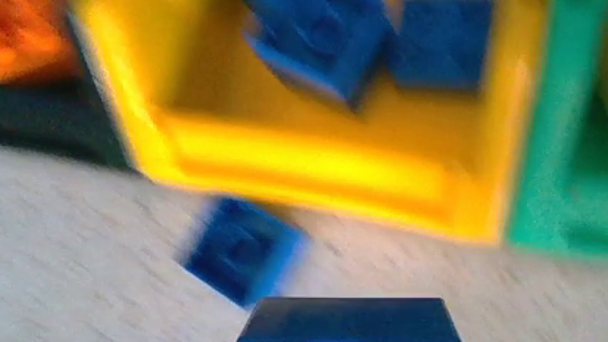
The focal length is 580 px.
what is distance between the yellow bin at (209, 120) and the blue brick at (245, 251)
Round it. Tell me briefly.
Answer: Just about 5 cm.
How much jaw opening does the blue brick at (245, 251) require? Round it. Tell me briefly.
Answer: Approximately 3 cm.
